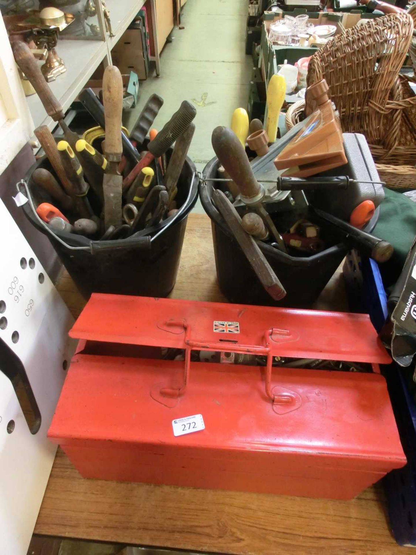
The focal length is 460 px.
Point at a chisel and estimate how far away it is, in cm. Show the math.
Position in the image: (112, 144)
Opposite edges: (112, 65), (112, 224)
Apparent size = 224 − 65 = 159 px
Physical size ≈ 25.3 cm
Distance from the camera = focal length × physical size / apparent size = 460 × 25.3 / 159 = 73.2 cm
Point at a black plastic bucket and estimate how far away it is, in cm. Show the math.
Position in the image: (125, 252)
Opposite edges: (34, 225), (180, 247)
Apparent size = √((180 − 34)² + (247 − 225)²) = 148 px
Physical size ≈ 24.6 cm
Distance from the camera = focal length × physical size / apparent size = 460 × 24.6 / 148 = 76.5 cm
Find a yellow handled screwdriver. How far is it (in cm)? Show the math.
Position in the image: (274, 104)
Opposite edges: (270, 142), (278, 75)
Apparent size = √((278 − 270)² + (142 − 75)²) = 67 px
Physical size ≈ 12.0 cm
Distance from the camera = focal length × physical size / apparent size = 460 × 12.0 / 67 = 82.4 cm
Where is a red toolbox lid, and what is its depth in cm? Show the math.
Position in the image: (229, 328)
Opposite edges: (80, 315), (380, 342)
Apparent size = √((380 − 80)² + (342 − 315)²) = 301 px
Physical size ≈ 44.5 cm
Distance from the camera = focal length × physical size / apparent size = 460 × 44.5 / 301 = 68.0 cm
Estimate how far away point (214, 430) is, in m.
0.609
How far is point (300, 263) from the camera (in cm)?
69.2
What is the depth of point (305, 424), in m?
0.616
